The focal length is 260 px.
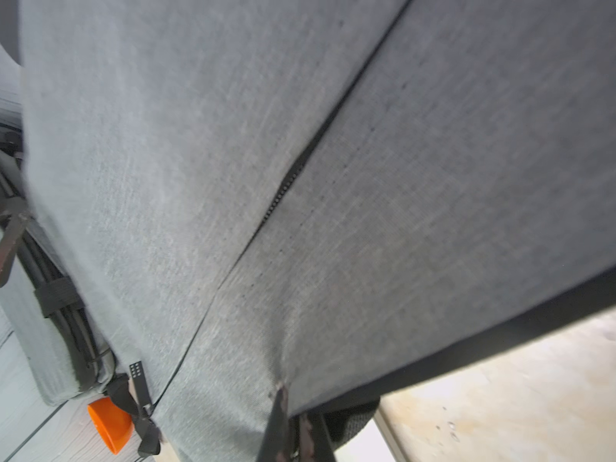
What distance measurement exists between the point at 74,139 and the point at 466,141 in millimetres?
167

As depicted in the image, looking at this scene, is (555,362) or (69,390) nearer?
(555,362)

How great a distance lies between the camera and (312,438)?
0.067m

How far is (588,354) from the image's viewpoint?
0.100 meters

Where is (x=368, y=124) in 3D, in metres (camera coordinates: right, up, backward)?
(0.014, 0.023, -0.063)

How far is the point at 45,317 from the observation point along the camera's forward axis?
1.036 ft

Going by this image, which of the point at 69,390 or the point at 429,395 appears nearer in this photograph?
the point at 429,395

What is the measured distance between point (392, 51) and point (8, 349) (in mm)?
747

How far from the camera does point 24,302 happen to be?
36.3 centimetres

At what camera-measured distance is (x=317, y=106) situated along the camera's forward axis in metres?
0.065

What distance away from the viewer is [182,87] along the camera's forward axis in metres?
0.078

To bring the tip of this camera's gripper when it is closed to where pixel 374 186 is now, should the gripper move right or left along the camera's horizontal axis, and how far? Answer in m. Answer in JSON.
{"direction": "right", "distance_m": 0.020}

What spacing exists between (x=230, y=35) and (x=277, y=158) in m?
0.032

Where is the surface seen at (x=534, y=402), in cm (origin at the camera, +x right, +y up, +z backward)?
(9.8, -7.0, -11.5)

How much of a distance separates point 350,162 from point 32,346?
0.628 m

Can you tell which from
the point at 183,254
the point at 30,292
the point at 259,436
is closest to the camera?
the point at 183,254

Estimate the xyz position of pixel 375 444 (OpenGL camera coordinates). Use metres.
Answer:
(0.043, -0.128, -0.164)

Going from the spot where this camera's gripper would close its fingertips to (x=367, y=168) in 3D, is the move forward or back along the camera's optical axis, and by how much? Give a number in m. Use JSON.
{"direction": "back", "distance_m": 0.028}

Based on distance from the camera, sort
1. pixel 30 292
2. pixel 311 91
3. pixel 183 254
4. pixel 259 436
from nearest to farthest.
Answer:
pixel 311 91 → pixel 183 254 → pixel 259 436 → pixel 30 292

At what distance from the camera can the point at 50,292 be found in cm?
32.1

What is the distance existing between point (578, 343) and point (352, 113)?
4.69 inches

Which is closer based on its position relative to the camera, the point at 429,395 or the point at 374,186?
the point at 374,186

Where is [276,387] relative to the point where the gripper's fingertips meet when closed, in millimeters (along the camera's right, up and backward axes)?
(-9, -5, -9)

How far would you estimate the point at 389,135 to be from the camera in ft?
0.204

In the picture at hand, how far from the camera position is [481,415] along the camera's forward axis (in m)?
0.129

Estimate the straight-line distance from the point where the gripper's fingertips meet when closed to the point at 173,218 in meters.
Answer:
0.075

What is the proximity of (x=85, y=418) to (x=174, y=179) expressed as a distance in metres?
0.693
